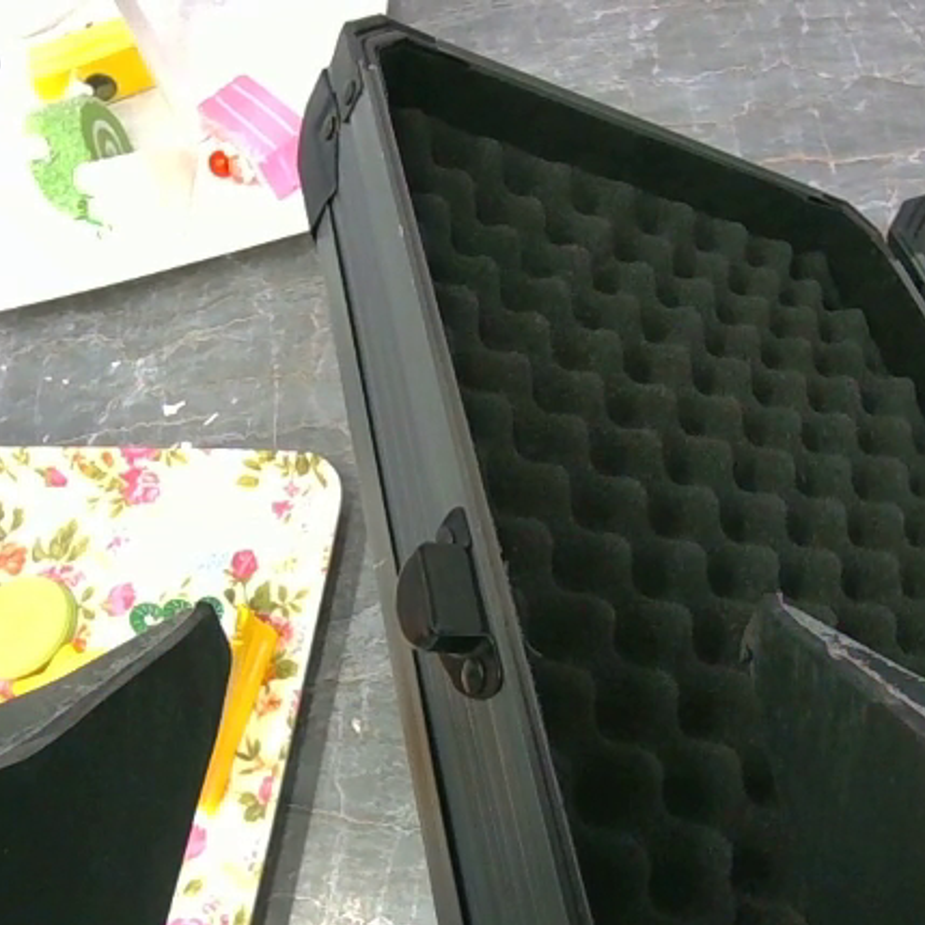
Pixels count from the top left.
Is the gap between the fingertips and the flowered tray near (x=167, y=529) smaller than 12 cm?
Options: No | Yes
No

